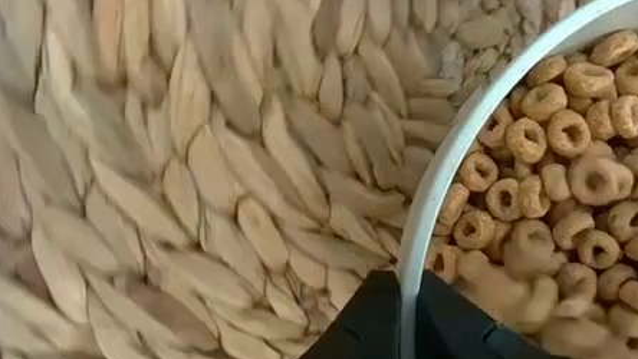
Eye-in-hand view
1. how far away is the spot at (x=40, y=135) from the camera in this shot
The spot at (x=40, y=135) sits about 0.119 meters away.
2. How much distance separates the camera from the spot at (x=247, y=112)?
The spot at (x=247, y=112) sits about 0.138 meters away.
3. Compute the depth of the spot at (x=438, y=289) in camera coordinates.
0.090 meters.
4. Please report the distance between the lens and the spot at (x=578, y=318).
0.106 meters from the camera.
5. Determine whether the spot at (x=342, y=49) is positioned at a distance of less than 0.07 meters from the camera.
No.
